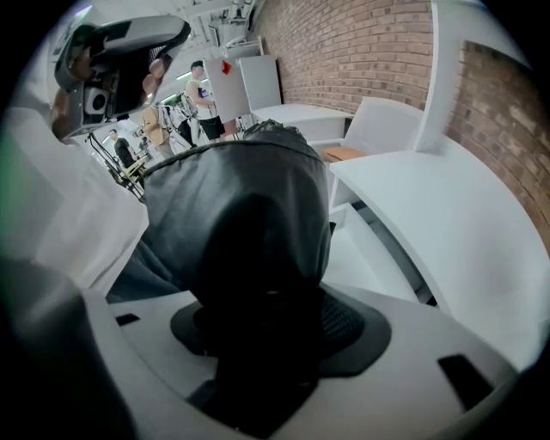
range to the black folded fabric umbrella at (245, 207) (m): 0.06
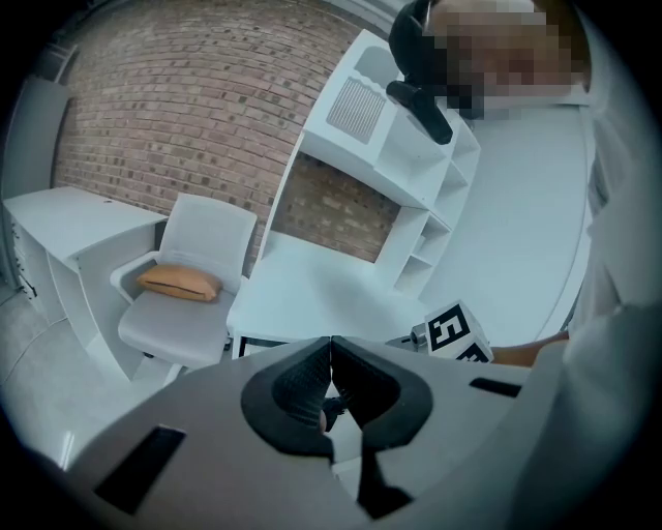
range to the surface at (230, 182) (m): 0.66
